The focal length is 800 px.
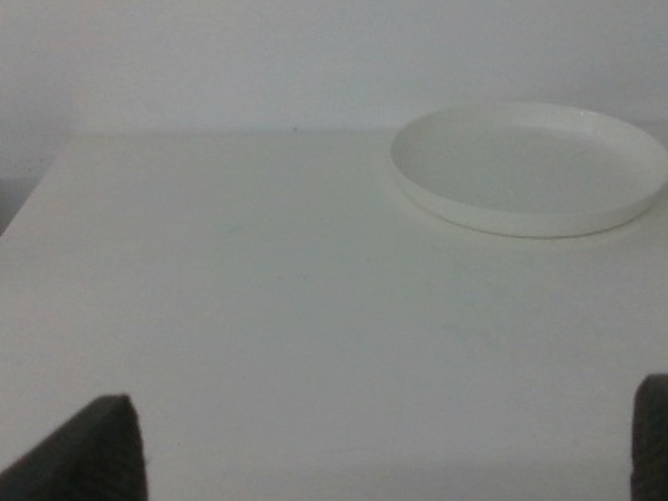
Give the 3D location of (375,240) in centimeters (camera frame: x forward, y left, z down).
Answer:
(48.7, -2.5, -0.6)

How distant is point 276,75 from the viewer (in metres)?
0.62

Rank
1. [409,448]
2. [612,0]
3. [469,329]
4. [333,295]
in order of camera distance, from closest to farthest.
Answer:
[409,448] → [469,329] → [333,295] → [612,0]

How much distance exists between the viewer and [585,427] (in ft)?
1.11

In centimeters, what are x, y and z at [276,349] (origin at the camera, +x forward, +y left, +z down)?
(40.0, 2.8, 4.9)

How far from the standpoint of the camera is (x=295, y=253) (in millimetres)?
479

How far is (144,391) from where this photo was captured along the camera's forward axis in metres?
0.38

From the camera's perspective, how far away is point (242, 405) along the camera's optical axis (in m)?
0.36

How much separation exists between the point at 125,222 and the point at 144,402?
181 millimetres

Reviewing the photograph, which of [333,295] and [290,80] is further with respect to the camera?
[290,80]

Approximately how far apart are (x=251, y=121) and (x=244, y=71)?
0.04 metres

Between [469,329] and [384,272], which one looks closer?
[469,329]

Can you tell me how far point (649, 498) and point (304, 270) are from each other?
1.173ft

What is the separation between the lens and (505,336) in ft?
1.31

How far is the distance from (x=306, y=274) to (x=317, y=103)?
0.703ft

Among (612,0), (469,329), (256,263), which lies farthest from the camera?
(612,0)

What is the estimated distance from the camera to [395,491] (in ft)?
1.03

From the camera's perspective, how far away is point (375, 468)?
0.33 meters

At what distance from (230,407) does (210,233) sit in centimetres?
16.6

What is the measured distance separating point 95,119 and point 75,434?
1.898 feet

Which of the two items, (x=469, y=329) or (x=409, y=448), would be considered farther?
(x=469, y=329)

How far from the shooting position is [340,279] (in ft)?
1.48

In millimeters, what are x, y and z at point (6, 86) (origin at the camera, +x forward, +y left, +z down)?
(632, 250, -126)
